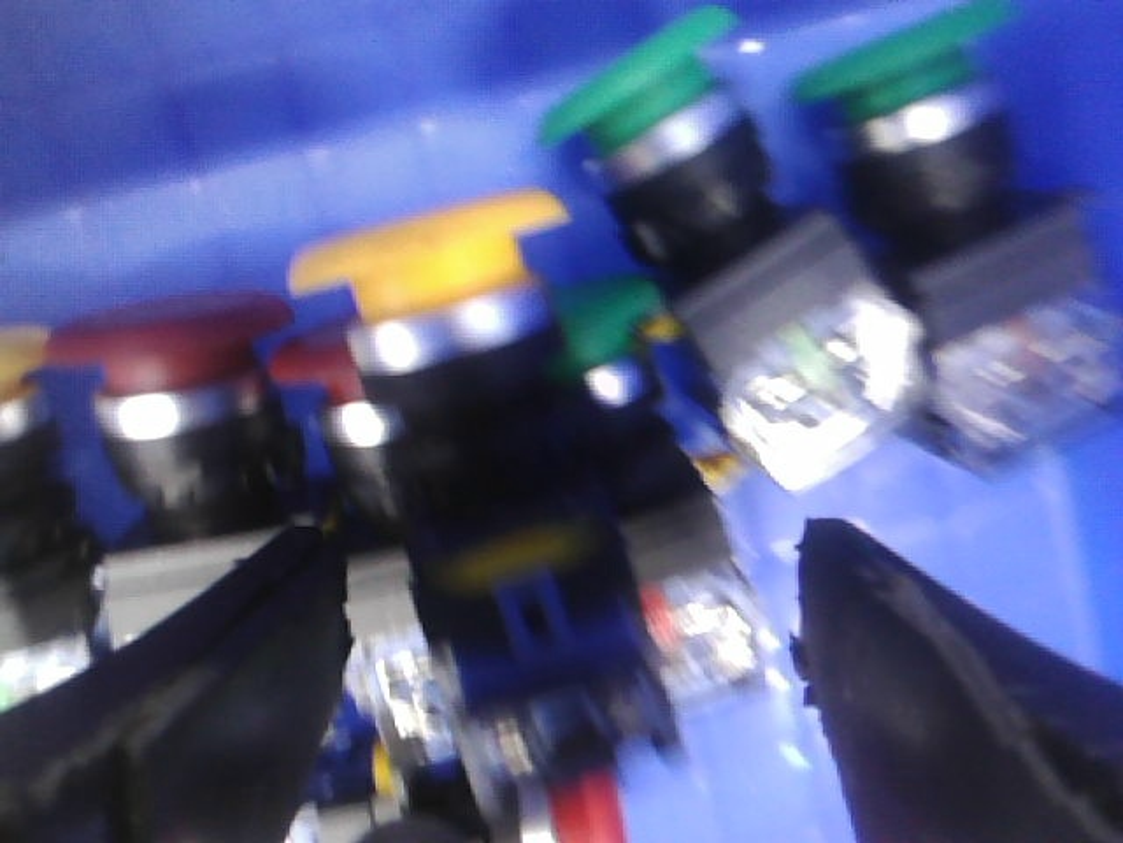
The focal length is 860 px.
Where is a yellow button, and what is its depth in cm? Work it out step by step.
Pixel: (430, 262)
Endpoints: (420, 216), (442, 307)
Apparent size = sqrt((442 - 420)**2 + (307 - 216)**2) = 94 px
Real size ~ 1.2 cm
Depth = focal length * real size / apparent size = 860 * 1.2 / 94 = 11.0 cm
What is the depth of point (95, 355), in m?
0.136
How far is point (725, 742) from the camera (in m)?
0.206
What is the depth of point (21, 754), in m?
0.064
